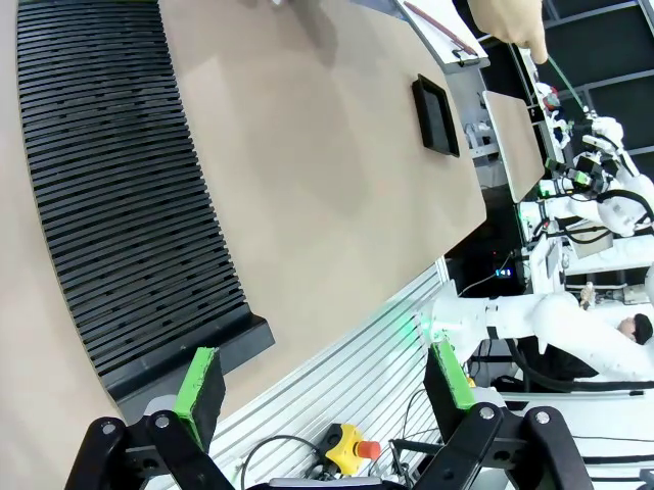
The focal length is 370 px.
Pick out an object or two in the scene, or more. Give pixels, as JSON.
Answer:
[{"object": "PCB", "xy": [567, 80]}]

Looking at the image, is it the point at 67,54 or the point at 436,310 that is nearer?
the point at 67,54

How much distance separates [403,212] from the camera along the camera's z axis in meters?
0.688

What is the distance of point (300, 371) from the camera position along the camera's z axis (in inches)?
25.89

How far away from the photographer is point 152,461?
0.295 ft

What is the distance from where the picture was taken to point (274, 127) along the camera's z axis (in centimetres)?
48.8

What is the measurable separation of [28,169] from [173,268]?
0.174 metres

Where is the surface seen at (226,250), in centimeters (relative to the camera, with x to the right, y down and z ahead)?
(-10.7, 0.0, 38.6)

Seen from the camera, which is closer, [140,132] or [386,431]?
[140,132]

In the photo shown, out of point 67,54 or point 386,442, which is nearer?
point 67,54

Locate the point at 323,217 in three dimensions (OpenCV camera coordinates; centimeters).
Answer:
(-0.5, -4.7, 53.2)

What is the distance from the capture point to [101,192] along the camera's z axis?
297mm

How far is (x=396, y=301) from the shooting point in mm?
892

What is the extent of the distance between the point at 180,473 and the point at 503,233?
208.6 cm

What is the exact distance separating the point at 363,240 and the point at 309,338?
19.0 centimetres

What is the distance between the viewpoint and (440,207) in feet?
2.645

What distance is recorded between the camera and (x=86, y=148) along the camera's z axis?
28.8 cm

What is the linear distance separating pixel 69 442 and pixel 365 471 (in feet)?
2.219
